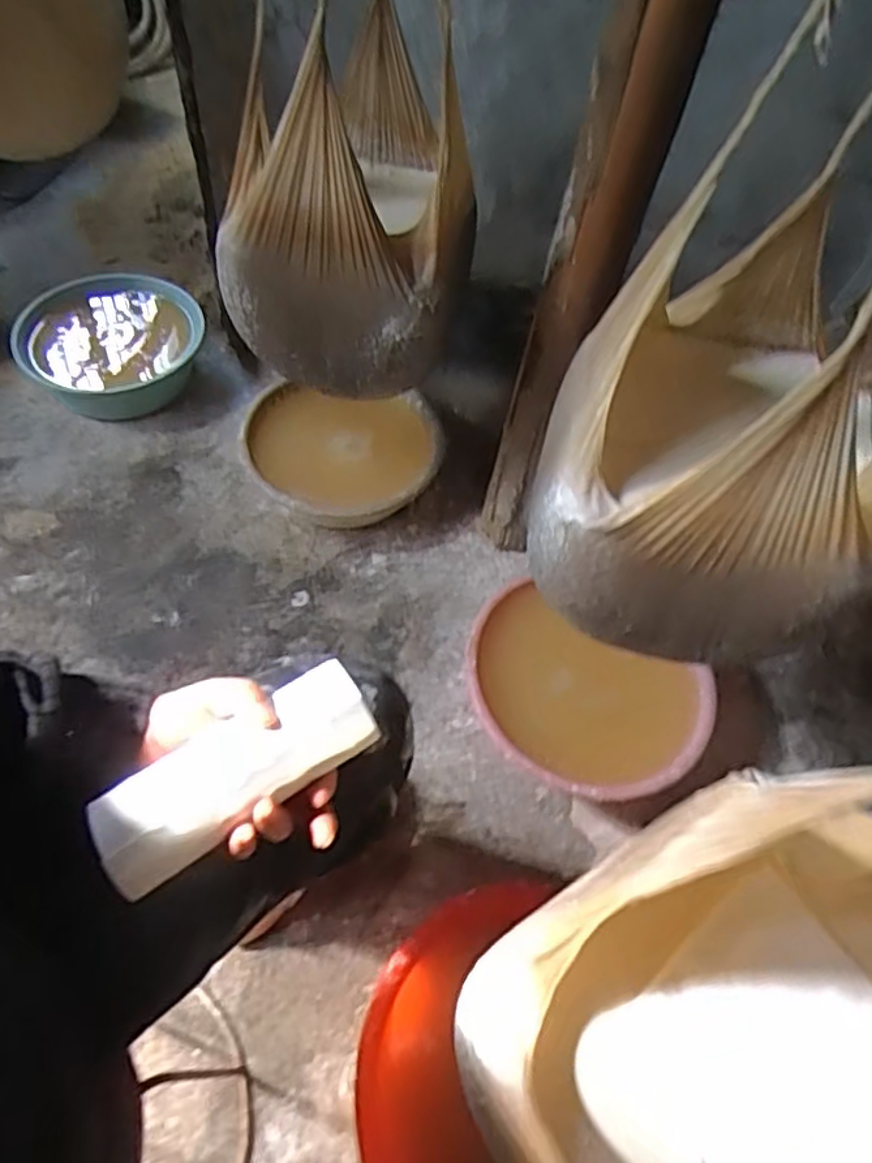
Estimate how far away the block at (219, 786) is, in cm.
46.7
